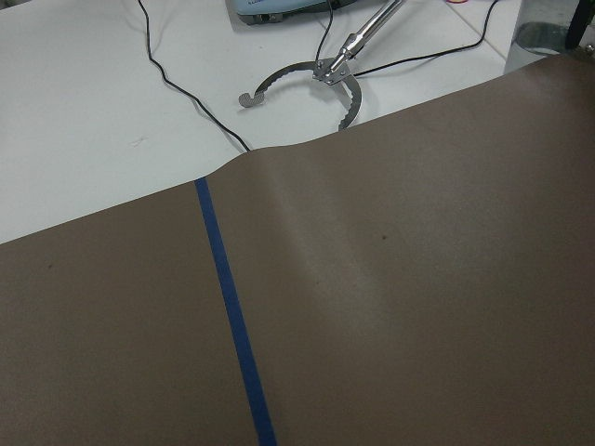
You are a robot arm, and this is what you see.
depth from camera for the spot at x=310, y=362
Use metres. 0.276 m.
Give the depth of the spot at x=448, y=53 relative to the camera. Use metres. 0.588 m.
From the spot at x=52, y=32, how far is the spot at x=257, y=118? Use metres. 0.461 m.
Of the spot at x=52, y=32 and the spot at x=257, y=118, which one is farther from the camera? The spot at x=52, y=32.
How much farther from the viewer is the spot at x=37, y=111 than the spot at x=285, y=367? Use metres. 0.352 m.
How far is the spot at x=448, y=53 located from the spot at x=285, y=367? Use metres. 0.498 m.
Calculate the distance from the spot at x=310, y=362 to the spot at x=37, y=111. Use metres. 0.583 m.
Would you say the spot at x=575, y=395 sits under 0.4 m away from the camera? Yes.
